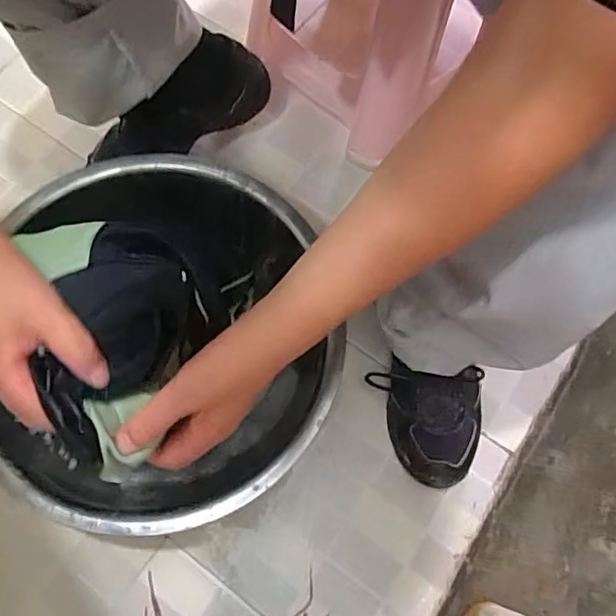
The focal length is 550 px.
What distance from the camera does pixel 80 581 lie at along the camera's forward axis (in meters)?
0.56

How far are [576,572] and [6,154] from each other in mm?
858

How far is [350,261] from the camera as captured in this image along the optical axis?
348 millimetres

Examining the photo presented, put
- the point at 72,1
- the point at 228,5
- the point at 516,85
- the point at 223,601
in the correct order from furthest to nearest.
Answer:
the point at 228,5, the point at 223,601, the point at 72,1, the point at 516,85

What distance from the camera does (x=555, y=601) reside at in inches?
23.44

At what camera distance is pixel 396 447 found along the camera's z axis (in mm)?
632

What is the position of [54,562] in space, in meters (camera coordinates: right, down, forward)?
(-0.272, 0.271, 0.563)

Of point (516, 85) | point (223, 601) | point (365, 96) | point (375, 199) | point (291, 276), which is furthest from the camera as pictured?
point (365, 96)

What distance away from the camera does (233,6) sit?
0.88 m

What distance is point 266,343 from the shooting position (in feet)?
1.23

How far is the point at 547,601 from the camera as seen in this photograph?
0.59m

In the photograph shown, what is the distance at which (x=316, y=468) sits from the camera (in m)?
0.62

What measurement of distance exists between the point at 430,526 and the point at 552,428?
187 mm

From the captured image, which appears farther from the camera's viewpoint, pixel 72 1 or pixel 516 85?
pixel 72 1

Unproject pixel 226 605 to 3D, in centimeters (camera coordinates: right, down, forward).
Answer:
(-8.8, 31.0, 56.7)

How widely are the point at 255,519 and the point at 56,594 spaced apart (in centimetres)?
21.9

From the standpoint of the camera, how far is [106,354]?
38.8 cm

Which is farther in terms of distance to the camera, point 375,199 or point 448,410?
point 448,410

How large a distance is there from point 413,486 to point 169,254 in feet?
1.25

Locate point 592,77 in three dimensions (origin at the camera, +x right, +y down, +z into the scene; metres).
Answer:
(0.132, -0.108, 0.271)

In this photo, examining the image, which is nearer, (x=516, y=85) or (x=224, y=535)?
(x=516, y=85)

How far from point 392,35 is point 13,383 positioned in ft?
1.70

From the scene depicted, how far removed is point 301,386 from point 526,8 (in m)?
0.40
